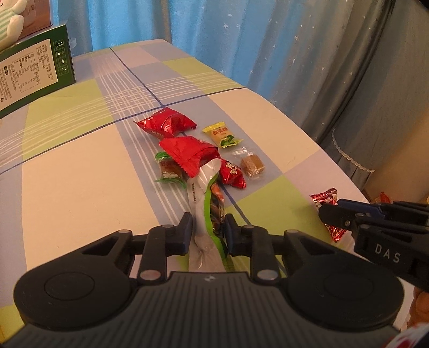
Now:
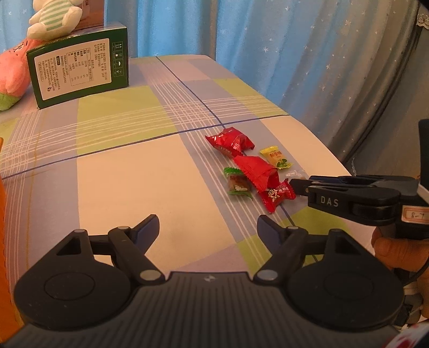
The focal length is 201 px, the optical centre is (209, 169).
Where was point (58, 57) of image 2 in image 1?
[5, 67]
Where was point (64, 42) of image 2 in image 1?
[9, 52]
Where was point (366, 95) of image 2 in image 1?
[340, 66]
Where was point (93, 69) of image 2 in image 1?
[39, 72]
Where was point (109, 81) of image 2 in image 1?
[55, 80]
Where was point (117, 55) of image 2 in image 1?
[59, 54]
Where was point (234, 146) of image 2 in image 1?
[164, 128]
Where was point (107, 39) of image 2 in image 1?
[48, 40]
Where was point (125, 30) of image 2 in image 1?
[64, 27]
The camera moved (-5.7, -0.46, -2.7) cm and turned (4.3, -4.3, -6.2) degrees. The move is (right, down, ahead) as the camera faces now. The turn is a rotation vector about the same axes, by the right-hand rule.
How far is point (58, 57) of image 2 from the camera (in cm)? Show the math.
In image 1: (5, 67)
Lens distortion: too large to triangulate
Depth ≈ 23.7 cm
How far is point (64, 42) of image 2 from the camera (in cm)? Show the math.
In image 1: (9, 52)
Lens distortion: too large to triangulate
Depth ≈ 22.7 cm
